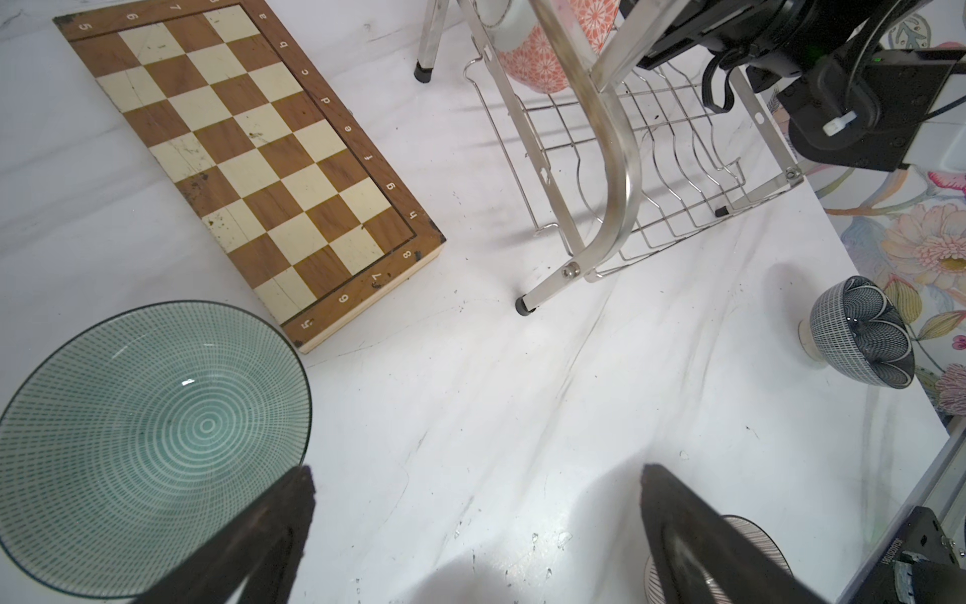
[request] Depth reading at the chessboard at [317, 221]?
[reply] 0.225 meters
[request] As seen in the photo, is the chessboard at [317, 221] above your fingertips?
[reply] Yes
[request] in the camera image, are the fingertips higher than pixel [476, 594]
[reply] Yes
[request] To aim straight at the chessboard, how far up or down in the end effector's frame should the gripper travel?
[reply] Up 0.027 meters
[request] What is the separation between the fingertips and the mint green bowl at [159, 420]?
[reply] 0.193 meters
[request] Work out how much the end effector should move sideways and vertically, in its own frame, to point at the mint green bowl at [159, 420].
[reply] Left 0.170 meters, down 0.052 meters
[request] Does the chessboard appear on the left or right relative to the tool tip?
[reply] Left
